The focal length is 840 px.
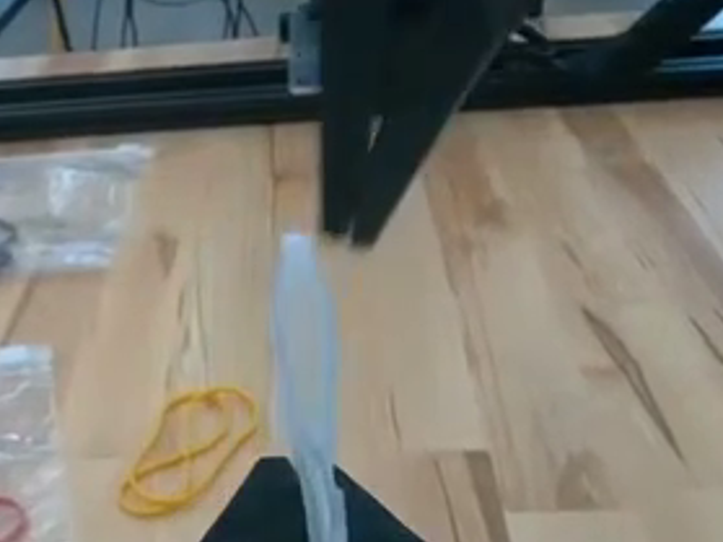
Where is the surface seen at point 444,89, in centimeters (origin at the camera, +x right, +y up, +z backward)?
(1.2, 2.7, -13.4)

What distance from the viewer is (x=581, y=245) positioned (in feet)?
1.518

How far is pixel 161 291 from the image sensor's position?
42.9 centimetres

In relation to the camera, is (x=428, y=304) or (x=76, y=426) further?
(x=428, y=304)

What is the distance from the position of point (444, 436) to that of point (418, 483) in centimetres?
2.8

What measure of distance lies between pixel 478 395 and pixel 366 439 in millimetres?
54

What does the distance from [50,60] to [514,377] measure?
1.755ft

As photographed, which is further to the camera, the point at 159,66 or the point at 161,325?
the point at 159,66

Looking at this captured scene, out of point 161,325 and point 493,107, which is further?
point 493,107

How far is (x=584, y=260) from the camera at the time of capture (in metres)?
0.448

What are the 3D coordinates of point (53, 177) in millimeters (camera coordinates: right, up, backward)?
(-203, 62, -539)

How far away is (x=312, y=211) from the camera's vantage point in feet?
1.633

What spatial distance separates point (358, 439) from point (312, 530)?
0.855ft

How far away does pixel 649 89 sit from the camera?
2.008 feet

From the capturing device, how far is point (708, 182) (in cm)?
51.7

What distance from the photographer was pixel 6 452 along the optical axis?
329 mm

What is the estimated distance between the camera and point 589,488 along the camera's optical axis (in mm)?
319
